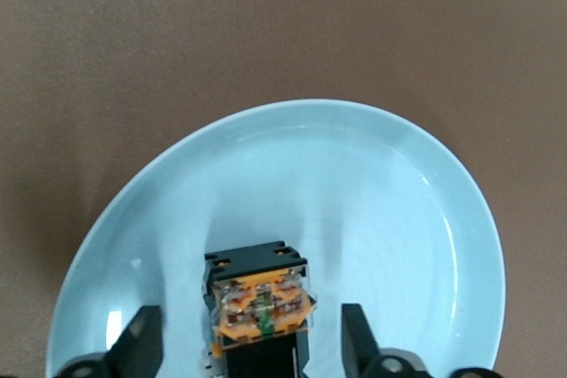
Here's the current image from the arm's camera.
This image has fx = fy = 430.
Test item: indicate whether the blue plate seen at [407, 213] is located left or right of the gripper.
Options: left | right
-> right
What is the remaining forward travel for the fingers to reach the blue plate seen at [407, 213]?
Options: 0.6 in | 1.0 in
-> 1.0 in
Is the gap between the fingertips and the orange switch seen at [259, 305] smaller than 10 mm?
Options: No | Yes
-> No
